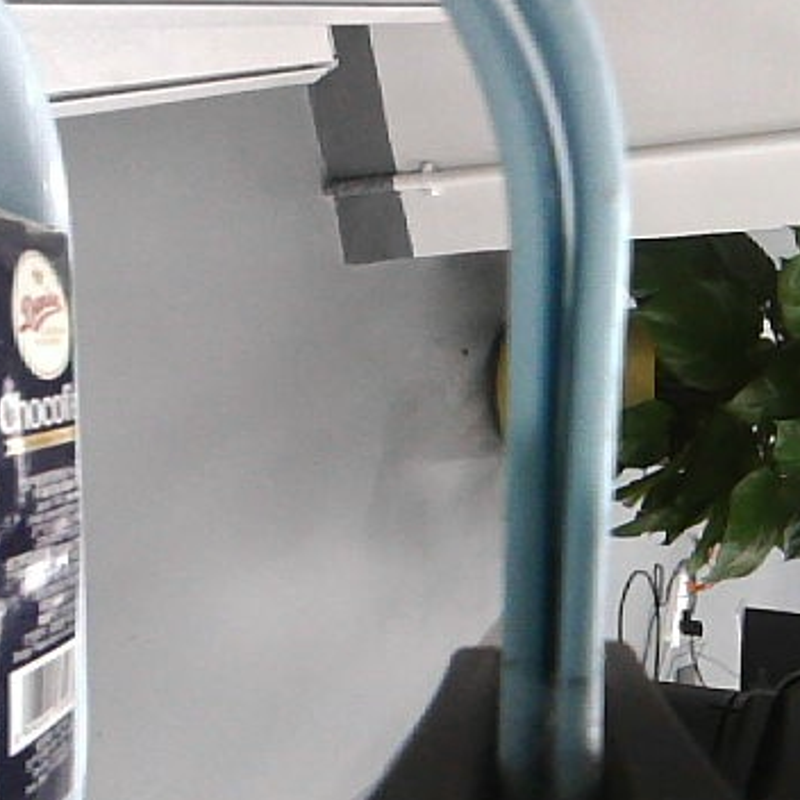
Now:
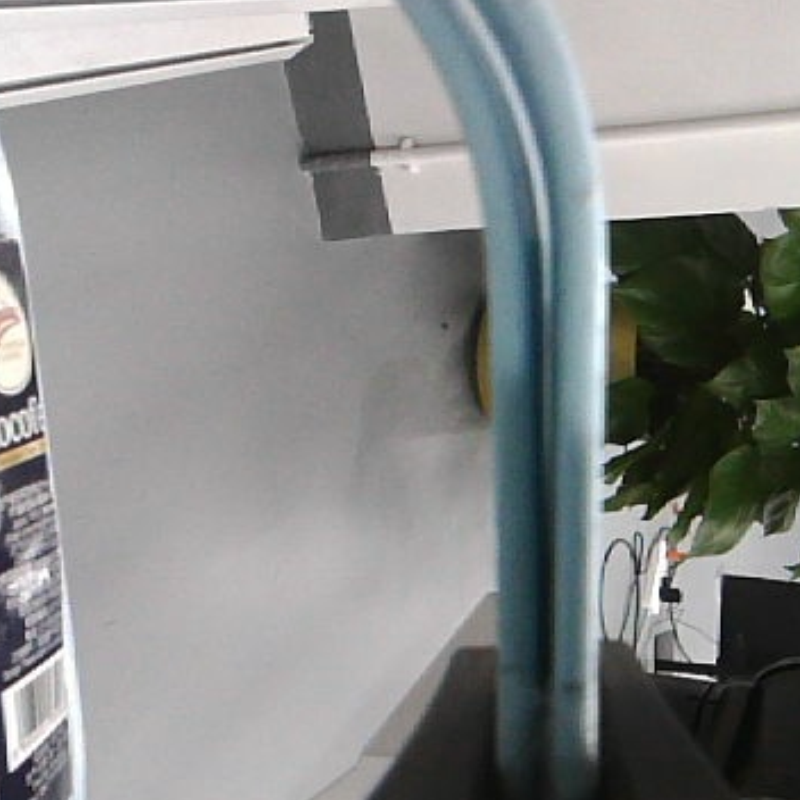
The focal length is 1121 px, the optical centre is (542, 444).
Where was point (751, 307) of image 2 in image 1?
[768, 334]
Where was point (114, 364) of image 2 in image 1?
[138, 379]
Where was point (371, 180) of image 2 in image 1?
[393, 204]
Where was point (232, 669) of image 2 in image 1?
[250, 689]
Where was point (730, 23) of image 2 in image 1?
[747, 43]
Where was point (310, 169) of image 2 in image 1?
[333, 193]
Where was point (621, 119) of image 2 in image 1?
[643, 139]
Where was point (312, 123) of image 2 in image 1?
[335, 148]
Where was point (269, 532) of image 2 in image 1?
[288, 552]
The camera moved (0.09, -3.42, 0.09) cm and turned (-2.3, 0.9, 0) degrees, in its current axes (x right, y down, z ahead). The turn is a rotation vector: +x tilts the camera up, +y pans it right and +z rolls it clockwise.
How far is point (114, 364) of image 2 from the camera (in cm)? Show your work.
In image 1: (138, 379)
Lens distortion: small
Corrected for the turn = (138, 379) rotated by (2.3, -0.9, 0) degrees = (117, 333)
Parallax in y = 333 - 364 = -31 px
Pixels from centre = 333 - 444 = -111 px
Depth = (focal length * move down - pixels from centre * move ahead) / parallax = (1121 * (-3.42) - (-111) * 0.09) / (-31) = (-3833.82 - (-9.99)) / (-31) = -3823.83 / (-31) = 123.3 cm
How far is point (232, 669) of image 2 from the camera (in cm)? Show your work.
In image 1: (250, 689)
Lens distortion: small
Corrected for the turn = (250, 689) rotated by (2.3, -0.9, 0) degrees = (234, 643)
Parallax in y = 643 - 669 = -26 px
Pixels from centre = 643 - 444 = 199 px
Depth = (focal length * move down - pixels from centre * move ahead) / parallax = (1121 * (-3.42) - 199 * 0.09) / (-26) = (-3833.82 - 17.91) / (-26) = -3851.73 / (-26) = 148.1 cm
